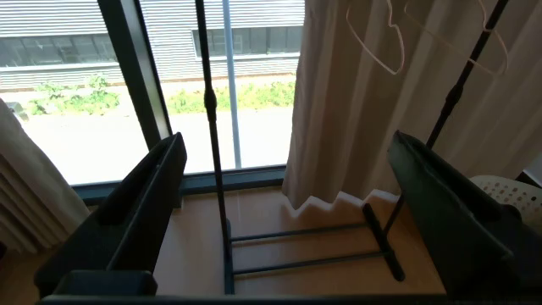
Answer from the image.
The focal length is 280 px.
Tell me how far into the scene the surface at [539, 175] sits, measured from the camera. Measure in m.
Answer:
1.45m.
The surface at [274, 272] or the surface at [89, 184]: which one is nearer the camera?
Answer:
The surface at [274, 272].
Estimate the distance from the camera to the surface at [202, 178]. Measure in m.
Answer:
1.55m.
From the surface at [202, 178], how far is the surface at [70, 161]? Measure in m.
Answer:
0.67m.
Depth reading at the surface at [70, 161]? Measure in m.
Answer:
1.41m.
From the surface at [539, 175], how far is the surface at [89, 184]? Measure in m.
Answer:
2.39m.
